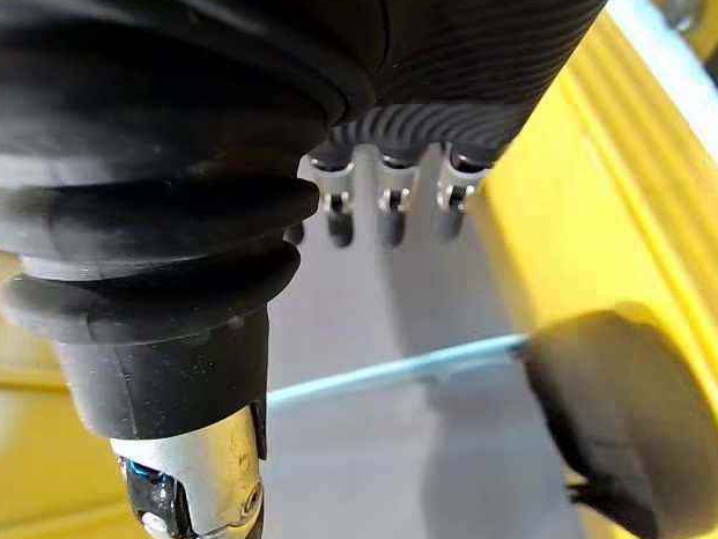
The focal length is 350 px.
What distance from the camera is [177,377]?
0.07 metres

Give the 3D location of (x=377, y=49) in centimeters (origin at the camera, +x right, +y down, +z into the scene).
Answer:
(0.3, -3.8, 6.3)

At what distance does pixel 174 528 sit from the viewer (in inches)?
3.38

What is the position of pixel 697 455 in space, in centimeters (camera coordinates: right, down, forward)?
(19.1, 10.5, 19.6)

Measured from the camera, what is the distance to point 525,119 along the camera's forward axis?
109mm

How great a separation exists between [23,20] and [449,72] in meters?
0.07

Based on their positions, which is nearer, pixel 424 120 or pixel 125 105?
pixel 125 105

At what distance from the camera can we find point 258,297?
7.3 centimetres

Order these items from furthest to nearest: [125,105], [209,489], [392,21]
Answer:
[209,489], [392,21], [125,105]

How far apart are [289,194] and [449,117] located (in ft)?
0.18

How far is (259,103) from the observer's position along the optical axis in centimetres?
5.4

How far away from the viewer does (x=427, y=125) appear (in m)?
0.10

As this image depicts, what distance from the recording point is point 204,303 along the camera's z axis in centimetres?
6.5

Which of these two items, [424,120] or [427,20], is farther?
[424,120]

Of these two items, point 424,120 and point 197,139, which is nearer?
point 197,139

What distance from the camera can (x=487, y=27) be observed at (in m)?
0.07

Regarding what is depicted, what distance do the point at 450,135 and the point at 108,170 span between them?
0.09 meters

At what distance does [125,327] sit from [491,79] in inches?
3.74

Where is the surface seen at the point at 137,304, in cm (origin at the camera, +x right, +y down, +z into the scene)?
(-3.9, 0.6, 6.1)

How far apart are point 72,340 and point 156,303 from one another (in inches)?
0.64

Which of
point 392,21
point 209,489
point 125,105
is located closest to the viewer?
point 125,105

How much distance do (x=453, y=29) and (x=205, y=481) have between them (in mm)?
117

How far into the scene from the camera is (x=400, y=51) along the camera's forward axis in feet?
0.24
